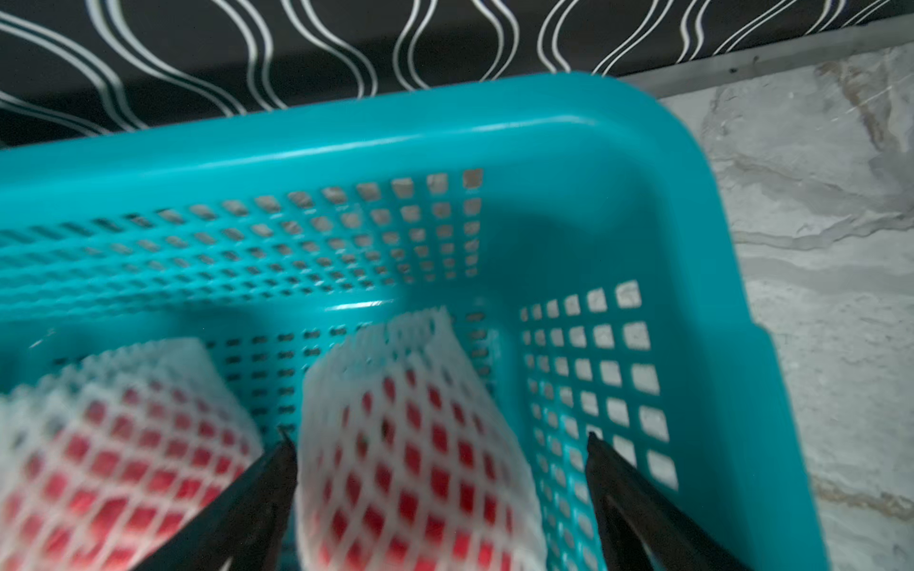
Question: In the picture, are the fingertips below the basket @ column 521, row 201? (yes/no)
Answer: yes

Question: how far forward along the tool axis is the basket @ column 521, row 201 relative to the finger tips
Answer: 1.6 inches

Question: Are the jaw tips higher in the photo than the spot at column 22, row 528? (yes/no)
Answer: yes

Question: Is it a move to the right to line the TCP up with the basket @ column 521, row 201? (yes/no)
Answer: yes

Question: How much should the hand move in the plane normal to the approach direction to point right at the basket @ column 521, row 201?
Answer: 1.0 inches right / 2.5 inches up

